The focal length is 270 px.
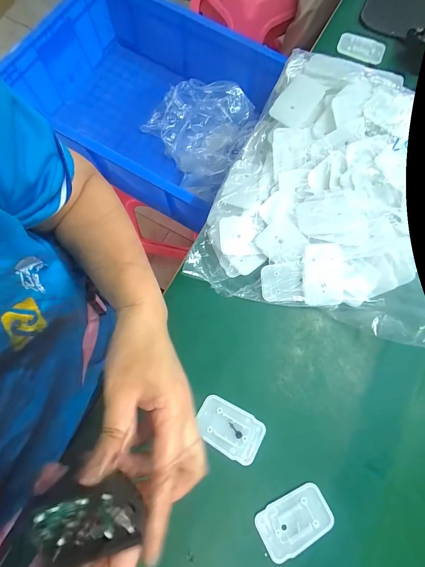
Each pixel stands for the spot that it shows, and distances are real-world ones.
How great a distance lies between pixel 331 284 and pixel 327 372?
9.8cm

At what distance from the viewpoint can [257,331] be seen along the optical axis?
1.013 feet

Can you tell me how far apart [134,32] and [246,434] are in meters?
0.89

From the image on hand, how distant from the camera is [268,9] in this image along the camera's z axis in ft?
2.54

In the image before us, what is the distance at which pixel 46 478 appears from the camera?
176mm

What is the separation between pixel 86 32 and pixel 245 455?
92.3 centimetres

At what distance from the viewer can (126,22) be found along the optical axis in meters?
0.63

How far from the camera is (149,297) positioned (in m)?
0.21

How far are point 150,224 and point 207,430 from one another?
0.94 metres

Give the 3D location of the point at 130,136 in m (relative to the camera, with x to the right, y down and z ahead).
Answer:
(-0.203, -0.365, 0.661)

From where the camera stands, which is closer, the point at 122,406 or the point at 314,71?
the point at 122,406

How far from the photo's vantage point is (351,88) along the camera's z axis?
32.6cm

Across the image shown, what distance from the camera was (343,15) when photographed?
423mm

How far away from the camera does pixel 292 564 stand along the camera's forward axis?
0.85 meters

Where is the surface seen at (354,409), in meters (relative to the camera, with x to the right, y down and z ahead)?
(0.150, 0.133, 0.282)

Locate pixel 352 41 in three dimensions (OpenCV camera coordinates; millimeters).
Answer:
(213, -368, 406)

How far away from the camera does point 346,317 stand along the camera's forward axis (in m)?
0.30

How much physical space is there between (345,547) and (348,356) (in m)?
1.00

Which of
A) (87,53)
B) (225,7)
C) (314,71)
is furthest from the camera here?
(225,7)

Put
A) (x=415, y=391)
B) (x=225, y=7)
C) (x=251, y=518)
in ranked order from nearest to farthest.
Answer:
(x=251, y=518) < (x=415, y=391) < (x=225, y=7)

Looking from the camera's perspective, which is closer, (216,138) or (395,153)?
(395,153)

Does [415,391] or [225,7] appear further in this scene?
[225,7]

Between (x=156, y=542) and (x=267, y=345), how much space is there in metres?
0.20
